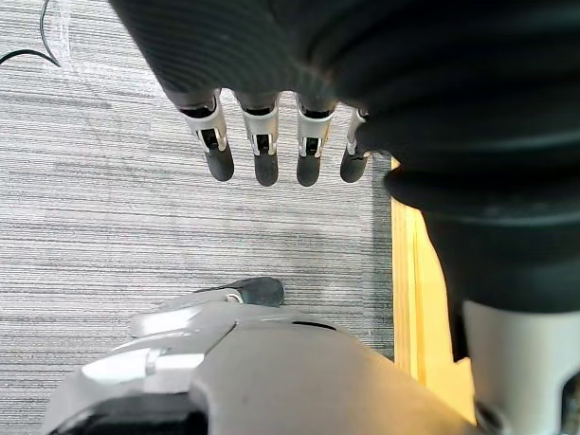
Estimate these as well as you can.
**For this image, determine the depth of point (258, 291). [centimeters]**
58.1 centimeters.

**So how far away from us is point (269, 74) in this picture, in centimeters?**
8.4 centimeters.

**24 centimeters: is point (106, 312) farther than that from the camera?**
Yes.

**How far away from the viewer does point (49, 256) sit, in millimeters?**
549 millimeters.

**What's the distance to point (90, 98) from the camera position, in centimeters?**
62.0 centimeters.

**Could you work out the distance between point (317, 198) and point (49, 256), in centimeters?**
53.8 centimeters.

